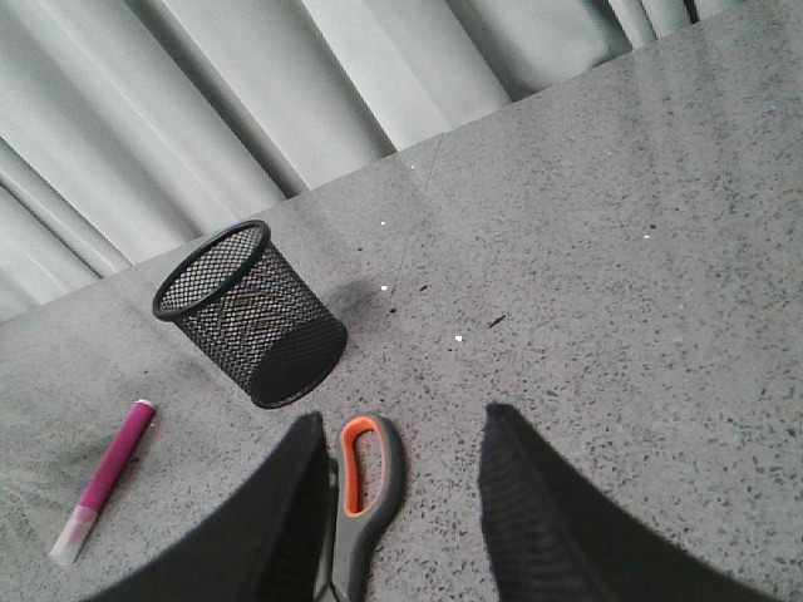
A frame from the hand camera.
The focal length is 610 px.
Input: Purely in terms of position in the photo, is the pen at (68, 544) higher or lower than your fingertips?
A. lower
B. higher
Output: A.
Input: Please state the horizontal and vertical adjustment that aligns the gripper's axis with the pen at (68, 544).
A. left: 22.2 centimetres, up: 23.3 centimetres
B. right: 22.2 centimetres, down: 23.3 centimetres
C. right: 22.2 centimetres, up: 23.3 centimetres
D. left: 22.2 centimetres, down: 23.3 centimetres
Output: D.
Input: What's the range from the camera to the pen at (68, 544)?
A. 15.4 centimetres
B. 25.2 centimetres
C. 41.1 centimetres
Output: C.
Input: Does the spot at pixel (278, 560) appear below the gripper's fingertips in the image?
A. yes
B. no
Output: A.
